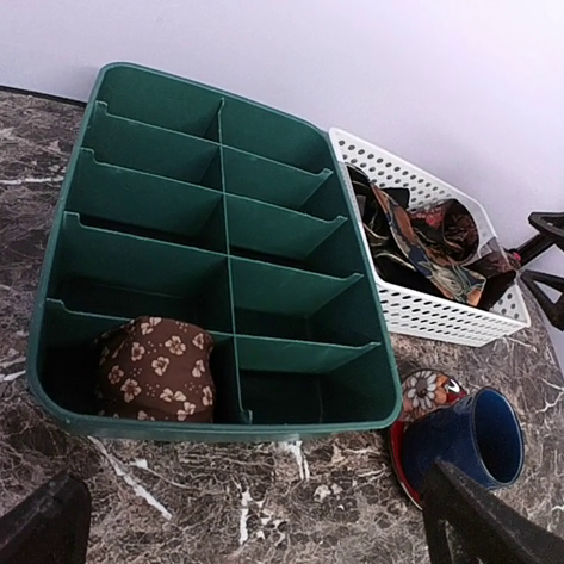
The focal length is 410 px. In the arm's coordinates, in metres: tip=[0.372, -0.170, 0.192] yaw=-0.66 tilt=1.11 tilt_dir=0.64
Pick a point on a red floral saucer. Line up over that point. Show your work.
Red floral saucer: pixel (428, 390)
Going straight down, the gripper lands at: (122, 514)
Gap right in the image ≈ 0.295 m
Gap up in the image ≈ 0.122 m
Image right, in the arm's axes = (cos(yaw), sin(yaw)) = (cos(-0.66), sin(-0.66)) = (0.790, -0.613)
Image up, in the arm's axes = (-sin(yaw), cos(yaw)) = (0.613, 0.790)
Move = gap right × image right + gap up × image up = 0.295 × (0.790, -0.613) + 0.122 × (0.613, 0.790) = (0.308, -0.084) m
New position = tip + move = (0.372, -0.170) + (0.308, -0.084) = (0.680, -0.254) m
Length of the move = √(0.308² + (-0.084)²) = 0.319 m
Lined up to begin with (within 0.02 m)? 0.319 ≥ 0.02, so no
